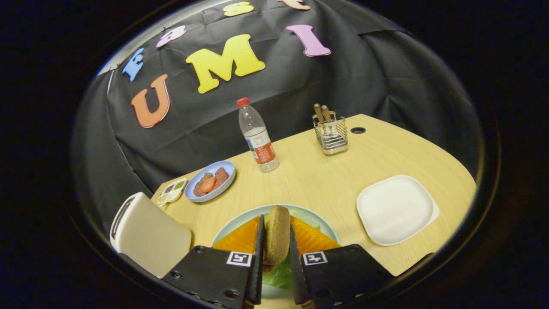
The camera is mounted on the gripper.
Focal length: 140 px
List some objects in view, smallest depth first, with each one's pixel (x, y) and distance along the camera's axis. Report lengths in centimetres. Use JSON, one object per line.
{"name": "clear plastic bottle", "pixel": [253, 128], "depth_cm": 32.6}
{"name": "metal wire basket", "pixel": [332, 136], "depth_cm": 34.6}
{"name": "brown meat piece", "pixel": [221, 175], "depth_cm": 41.8}
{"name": "blue bowl", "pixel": [229, 167], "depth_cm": 45.6}

